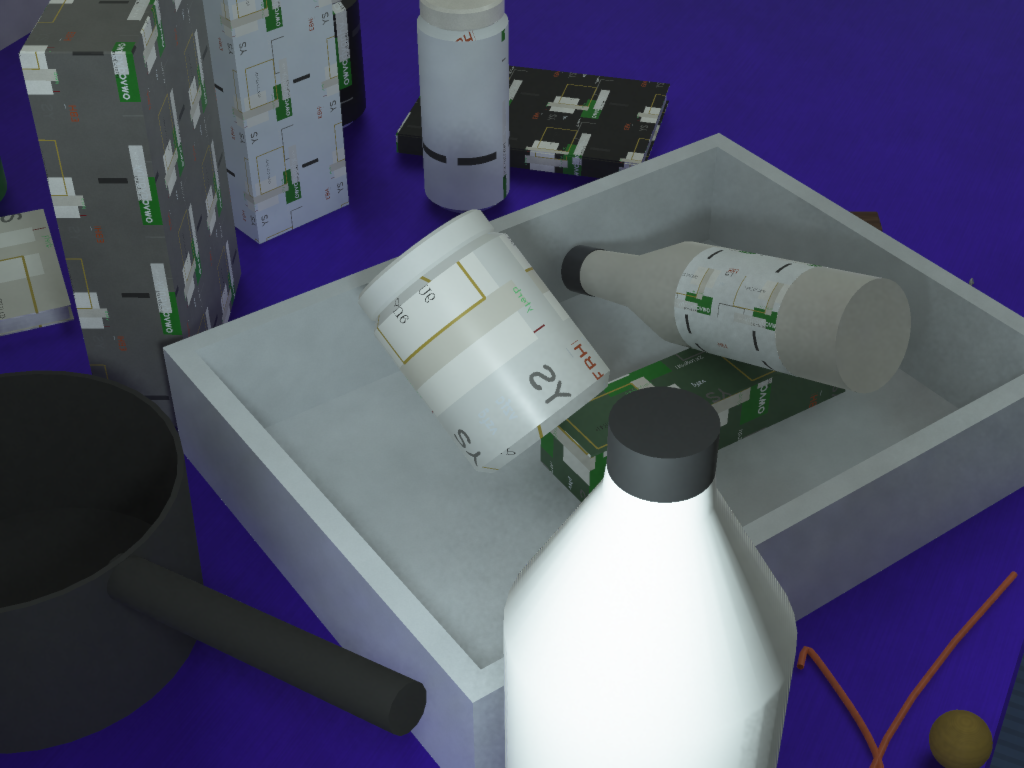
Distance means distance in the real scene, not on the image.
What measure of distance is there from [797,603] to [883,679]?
0.055 m

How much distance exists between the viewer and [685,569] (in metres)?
0.413

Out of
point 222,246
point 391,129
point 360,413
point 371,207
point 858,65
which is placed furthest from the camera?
point 858,65

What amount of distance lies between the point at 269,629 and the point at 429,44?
49.5cm

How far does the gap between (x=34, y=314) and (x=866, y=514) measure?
0.532m

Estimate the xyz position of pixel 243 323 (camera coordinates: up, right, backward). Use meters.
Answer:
(0.034, -0.149, -0.840)

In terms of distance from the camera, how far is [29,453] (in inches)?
31.60

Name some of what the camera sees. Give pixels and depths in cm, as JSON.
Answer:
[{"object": "jar", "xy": [482, 340], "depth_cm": 74.3}, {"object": "ball", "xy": [960, 740], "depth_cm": 67.7}]

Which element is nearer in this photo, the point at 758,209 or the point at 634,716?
the point at 634,716

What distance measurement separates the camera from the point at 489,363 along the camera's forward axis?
2.439 ft

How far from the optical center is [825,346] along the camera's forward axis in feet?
2.503

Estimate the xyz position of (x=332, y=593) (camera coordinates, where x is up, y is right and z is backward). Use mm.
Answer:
(-102, -87, -735)

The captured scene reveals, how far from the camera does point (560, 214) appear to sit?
934mm

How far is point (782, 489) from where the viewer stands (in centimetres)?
83.8

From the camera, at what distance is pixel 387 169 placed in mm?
1113

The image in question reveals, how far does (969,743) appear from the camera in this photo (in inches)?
26.62

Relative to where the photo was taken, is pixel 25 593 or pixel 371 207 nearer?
pixel 25 593

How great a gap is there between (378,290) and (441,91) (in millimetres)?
287
